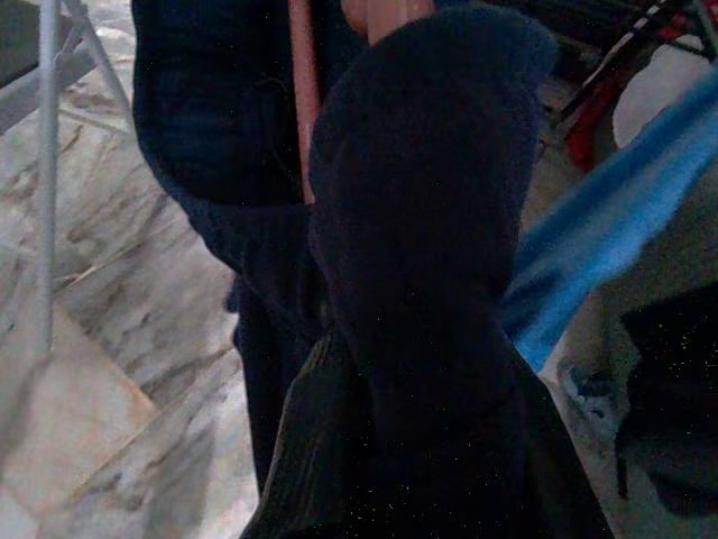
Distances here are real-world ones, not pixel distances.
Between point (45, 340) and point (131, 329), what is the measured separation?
0.426 feet

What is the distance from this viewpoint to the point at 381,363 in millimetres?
61

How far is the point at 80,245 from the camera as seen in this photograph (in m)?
0.90

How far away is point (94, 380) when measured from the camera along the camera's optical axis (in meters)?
0.76

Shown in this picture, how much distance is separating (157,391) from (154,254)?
0.944ft

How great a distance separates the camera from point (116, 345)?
80.2 centimetres

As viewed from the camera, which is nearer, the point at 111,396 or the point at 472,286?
the point at 472,286

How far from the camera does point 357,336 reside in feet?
0.20

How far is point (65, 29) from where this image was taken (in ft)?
1.92

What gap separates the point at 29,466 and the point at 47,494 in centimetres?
5.3

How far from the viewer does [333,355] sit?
0.221 feet

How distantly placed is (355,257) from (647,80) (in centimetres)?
117.7

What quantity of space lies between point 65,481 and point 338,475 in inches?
32.08

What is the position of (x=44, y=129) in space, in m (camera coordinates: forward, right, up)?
(0.603, -0.422, 0.177)

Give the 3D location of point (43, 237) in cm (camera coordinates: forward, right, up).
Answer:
(66.9, -47.1, 3.8)

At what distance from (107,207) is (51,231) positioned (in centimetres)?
30.7

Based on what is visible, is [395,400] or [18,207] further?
[18,207]

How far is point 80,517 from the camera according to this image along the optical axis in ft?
2.15

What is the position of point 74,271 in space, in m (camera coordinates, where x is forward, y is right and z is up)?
(0.865, -0.548, -0.016)

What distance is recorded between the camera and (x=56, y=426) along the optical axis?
71.2 centimetres
